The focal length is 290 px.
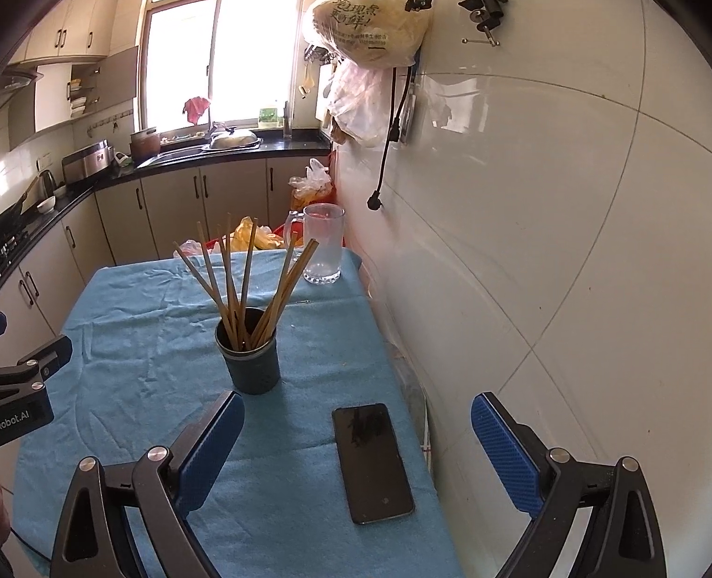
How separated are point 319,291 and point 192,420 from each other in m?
0.345

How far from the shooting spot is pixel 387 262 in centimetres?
77.0

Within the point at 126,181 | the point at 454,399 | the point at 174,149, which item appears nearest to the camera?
the point at 454,399

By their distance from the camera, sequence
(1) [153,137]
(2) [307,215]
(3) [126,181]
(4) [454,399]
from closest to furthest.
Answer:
(4) [454,399]
(2) [307,215]
(3) [126,181]
(1) [153,137]

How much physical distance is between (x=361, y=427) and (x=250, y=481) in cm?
16.4

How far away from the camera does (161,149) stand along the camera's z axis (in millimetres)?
1482

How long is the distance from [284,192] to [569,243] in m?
1.470

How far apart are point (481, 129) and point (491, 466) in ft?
1.692

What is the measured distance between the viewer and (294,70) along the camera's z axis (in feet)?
4.735

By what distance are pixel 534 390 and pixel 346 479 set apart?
258mm

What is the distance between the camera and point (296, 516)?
249mm

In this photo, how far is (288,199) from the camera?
1.516 m

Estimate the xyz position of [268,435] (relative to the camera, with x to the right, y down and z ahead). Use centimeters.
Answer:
(-11.7, 19.2, 33.1)

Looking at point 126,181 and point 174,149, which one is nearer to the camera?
point 126,181

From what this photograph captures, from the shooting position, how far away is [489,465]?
14.11 inches

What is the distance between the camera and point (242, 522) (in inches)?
9.06

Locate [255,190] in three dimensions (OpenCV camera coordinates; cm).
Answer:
(-54.2, -54.3, 143.4)

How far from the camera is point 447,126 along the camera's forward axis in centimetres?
42.7

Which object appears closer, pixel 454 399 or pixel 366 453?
pixel 366 453

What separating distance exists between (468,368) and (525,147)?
347 millimetres

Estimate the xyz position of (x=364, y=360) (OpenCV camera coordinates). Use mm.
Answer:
(14, 115, 455)

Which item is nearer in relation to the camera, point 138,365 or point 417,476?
point 417,476

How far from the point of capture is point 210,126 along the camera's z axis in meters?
1.463
